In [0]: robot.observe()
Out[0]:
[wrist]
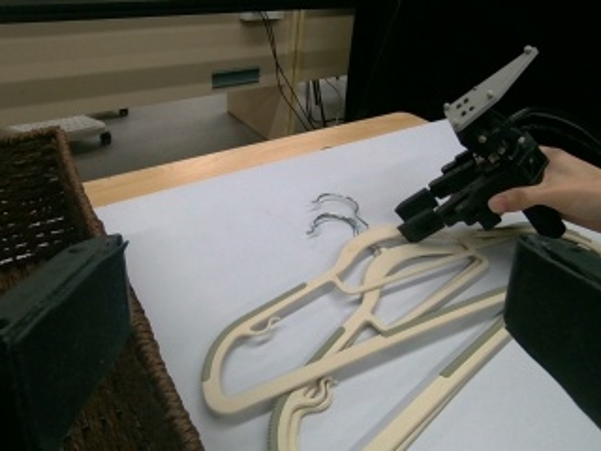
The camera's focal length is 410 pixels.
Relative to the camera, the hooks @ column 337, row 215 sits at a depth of 0.462 meters.
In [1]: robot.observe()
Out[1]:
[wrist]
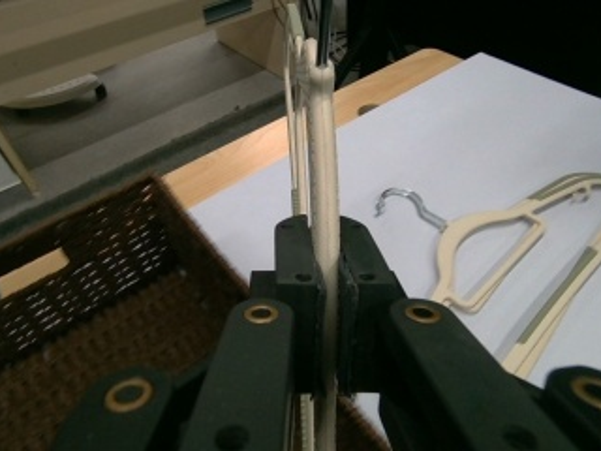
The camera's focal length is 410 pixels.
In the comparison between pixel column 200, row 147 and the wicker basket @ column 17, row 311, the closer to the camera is the wicker basket @ column 17, row 311.
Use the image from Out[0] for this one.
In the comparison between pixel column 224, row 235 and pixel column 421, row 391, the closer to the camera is pixel column 421, row 391.
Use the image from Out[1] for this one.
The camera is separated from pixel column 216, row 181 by 0.530 meters.
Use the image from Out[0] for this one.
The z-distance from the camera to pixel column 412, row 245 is 0.423 meters.
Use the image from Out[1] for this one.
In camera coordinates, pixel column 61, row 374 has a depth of 0.330 meters.
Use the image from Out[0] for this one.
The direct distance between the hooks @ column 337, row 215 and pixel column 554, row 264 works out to 0.381 meters.
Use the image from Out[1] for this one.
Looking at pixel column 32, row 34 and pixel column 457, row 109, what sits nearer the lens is pixel column 457, row 109.
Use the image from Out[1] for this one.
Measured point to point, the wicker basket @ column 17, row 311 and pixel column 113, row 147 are 1.354 meters apart.
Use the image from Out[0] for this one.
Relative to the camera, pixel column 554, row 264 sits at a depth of 0.082 meters.
